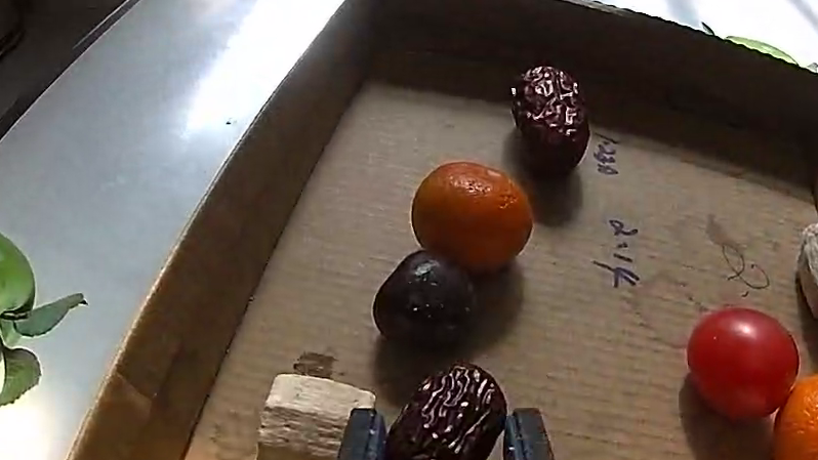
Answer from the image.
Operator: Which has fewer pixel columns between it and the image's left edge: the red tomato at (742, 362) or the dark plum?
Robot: the dark plum
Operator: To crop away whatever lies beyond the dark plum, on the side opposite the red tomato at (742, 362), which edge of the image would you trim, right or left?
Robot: left
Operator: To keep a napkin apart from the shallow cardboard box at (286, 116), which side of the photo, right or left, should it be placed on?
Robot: right
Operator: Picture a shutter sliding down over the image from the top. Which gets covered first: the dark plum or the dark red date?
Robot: the dark plum
